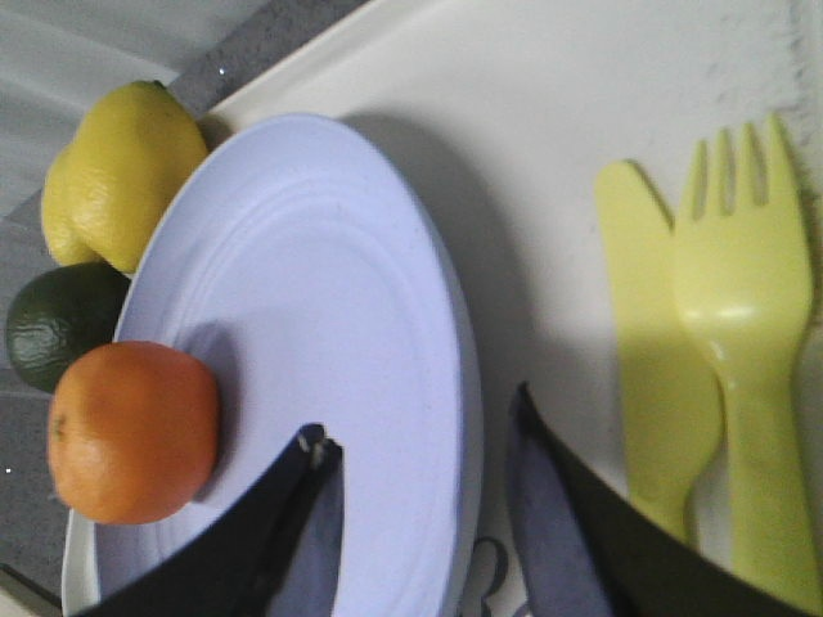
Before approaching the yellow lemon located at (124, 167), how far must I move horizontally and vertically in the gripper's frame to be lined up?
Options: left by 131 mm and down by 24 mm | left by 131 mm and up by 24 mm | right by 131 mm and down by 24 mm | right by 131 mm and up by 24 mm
left by 131 mm and up by 24 mm
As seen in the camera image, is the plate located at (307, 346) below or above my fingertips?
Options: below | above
above
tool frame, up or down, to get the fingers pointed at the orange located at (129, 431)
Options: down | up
down
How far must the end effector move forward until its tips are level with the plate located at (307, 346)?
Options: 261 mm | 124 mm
124 mm
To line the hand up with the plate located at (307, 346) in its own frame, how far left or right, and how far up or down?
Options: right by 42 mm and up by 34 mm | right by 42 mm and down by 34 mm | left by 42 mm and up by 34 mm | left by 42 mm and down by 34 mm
left by 42 mm and down by 34 mm
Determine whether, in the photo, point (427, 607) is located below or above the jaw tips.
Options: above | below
below
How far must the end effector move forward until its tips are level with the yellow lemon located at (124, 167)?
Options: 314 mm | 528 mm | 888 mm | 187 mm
187 mm
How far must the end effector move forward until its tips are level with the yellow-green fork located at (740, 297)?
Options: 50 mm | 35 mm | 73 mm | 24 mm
24 mm
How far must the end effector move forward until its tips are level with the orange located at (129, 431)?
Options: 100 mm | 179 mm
100 mm
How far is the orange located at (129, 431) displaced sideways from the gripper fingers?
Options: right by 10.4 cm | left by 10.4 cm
left by 10.4 cm
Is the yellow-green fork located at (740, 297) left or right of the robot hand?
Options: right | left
right
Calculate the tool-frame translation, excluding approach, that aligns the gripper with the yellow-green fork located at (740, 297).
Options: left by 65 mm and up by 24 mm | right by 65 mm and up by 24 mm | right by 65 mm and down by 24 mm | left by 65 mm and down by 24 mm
right by 65 mm and up by 24 mm
